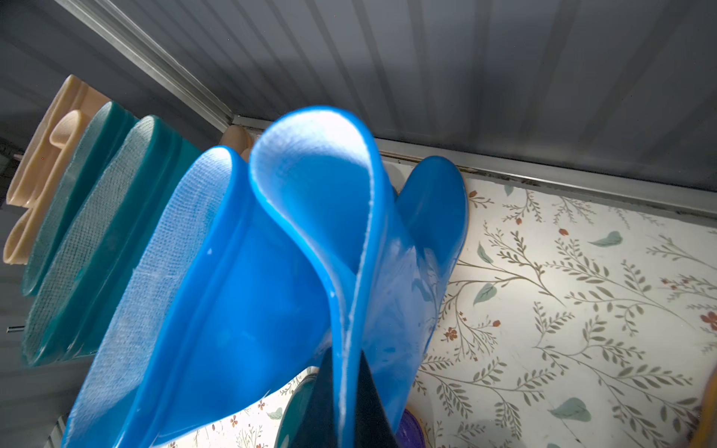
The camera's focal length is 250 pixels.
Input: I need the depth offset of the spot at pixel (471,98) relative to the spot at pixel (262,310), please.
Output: ~129 mm.
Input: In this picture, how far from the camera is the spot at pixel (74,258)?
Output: ~173 mm.
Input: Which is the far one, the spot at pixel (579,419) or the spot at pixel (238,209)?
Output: The spot at pixel (579,419).
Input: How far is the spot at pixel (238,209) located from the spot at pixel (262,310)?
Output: ~63 mm.
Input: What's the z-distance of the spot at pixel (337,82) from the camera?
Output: ~363 mm.
